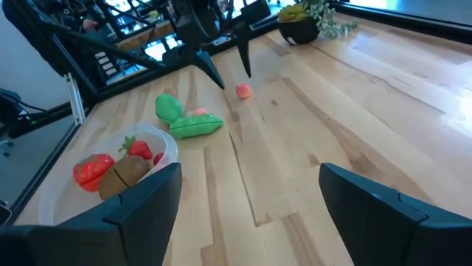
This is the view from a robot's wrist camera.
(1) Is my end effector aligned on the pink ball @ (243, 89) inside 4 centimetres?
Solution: yes
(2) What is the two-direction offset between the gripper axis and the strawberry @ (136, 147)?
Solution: left 15.9 centimetres, down 9.0 centimetres
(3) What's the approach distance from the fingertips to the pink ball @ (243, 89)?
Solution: 32.1 centimetres
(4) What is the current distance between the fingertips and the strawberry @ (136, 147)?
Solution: 29.6 centimetres
